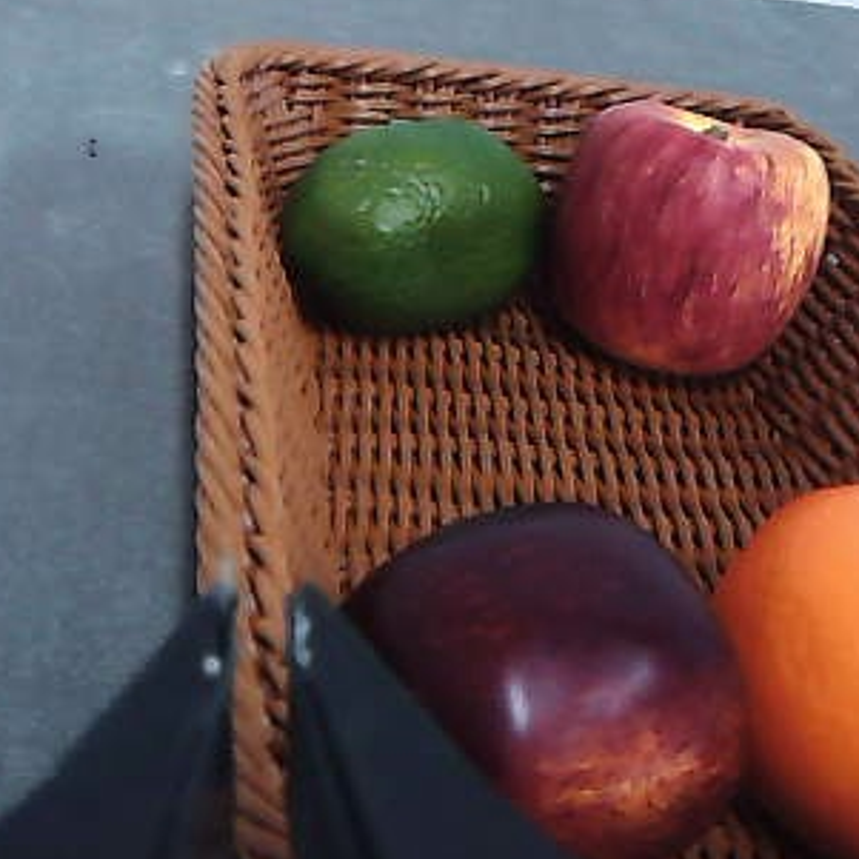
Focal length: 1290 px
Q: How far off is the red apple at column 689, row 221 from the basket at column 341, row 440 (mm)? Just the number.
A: 105
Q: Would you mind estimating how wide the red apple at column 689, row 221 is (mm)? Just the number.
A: 67
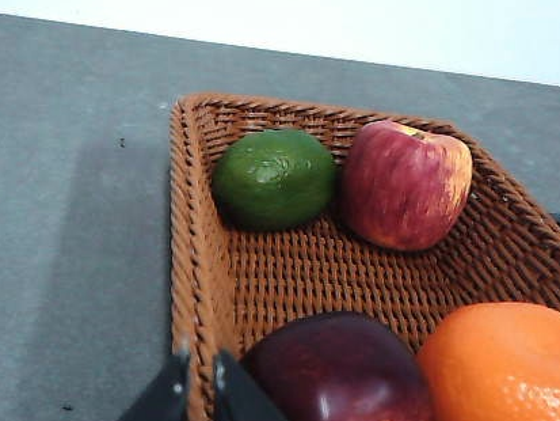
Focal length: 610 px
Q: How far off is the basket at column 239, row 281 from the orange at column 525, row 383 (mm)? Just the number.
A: 147
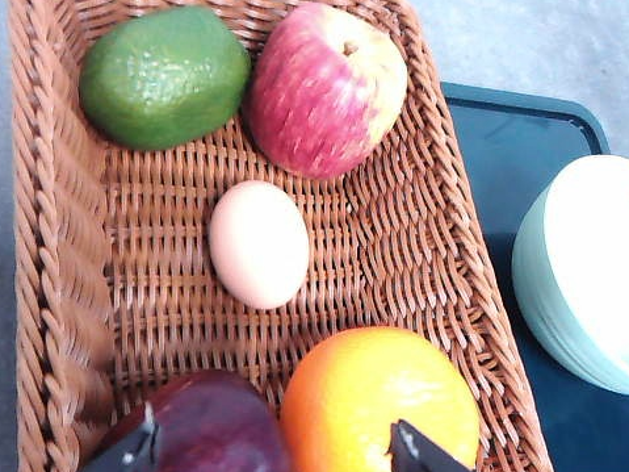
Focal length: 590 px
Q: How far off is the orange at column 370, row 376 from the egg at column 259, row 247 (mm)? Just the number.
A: 73
